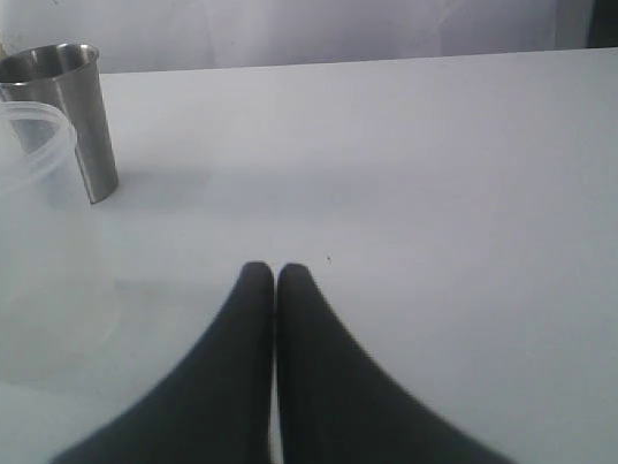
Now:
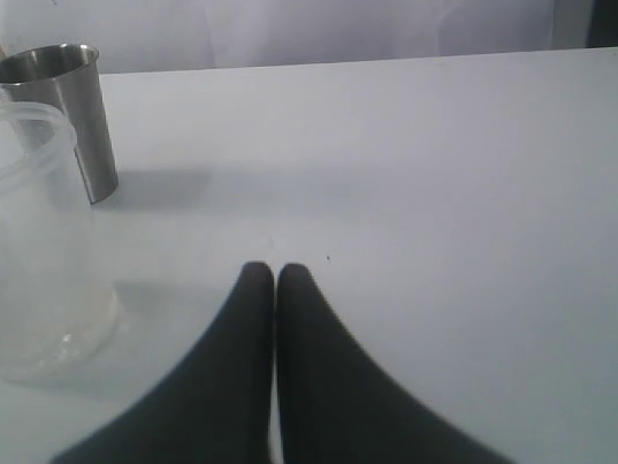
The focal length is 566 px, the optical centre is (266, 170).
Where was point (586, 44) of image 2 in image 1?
[587, 44]
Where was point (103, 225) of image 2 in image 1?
[103, 224]
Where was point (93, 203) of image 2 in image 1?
[94, 203]
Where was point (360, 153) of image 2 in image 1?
[361, 153]
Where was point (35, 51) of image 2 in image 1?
[35, 50]
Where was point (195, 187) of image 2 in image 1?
[195, 186]
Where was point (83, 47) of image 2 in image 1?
[83, 47]
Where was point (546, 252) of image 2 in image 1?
[547, 253]
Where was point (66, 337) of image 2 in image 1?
[66, 339]
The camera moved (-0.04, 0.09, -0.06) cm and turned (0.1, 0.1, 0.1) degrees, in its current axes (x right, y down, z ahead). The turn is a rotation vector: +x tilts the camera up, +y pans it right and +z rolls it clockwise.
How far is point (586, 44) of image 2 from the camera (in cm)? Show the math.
Match in image 1: (587, 44)
Lens distortion: small
Without the rotation = (587, 44) rotated by (-0.1, -0.1, -0.1) degrees = (585, 45)
Disparity in x = 585 - 586 = -1 px, too small to triangulate
Depth ≈ 71.2 cm
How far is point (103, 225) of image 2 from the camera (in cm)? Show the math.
Match in image 1: (103, 224)
Lens distortion: small
Without the rotation = (103, 224) rotated by (-0.1, -0.1, -0.1) degrees = (102, 225)
Disparity in x = 102 - 103 = -1 px, too small to triangulate
Depth ≈ 45.1 cm
